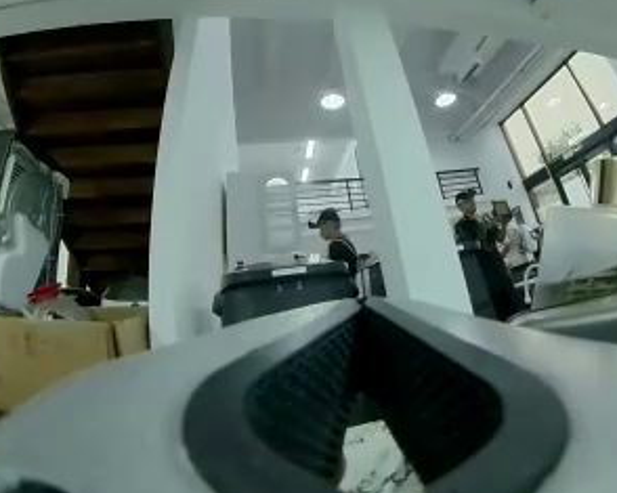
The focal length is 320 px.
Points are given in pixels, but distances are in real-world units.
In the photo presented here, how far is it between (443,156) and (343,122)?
238.1cm

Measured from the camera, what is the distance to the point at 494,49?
4.130m

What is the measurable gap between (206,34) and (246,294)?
4.875 ft

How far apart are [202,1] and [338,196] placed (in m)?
5.164

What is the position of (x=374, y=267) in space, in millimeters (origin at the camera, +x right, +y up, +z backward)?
(323, -110, -1588)

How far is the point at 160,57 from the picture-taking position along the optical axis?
164.3 cm

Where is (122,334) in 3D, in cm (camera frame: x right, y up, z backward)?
(-54.6, -28.2, -93.0)

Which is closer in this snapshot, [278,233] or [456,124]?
[278,233]

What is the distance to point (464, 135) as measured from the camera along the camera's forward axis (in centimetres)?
634.8

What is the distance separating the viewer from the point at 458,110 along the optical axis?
19.024 feet

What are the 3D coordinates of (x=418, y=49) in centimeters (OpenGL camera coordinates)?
(184.2, 326.8, -442.9)

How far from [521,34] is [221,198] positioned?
2.462 metres

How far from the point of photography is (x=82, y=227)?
7.997ft

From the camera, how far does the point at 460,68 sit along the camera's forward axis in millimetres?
4687

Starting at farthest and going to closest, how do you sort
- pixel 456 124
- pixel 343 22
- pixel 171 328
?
pixel 456 124 > pixel 343 22 > pixel 171 328

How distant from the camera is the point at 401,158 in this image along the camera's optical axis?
1.069 metres

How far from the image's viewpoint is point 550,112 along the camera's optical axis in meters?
4.849

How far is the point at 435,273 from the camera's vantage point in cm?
100.1

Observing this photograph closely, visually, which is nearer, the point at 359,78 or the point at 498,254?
the point at 359,78

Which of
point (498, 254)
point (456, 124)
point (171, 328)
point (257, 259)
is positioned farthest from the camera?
point (456, 124)

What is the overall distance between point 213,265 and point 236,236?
42.2 centimetres

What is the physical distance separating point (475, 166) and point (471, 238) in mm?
5761

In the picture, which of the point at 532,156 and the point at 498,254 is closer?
the point at 498,254
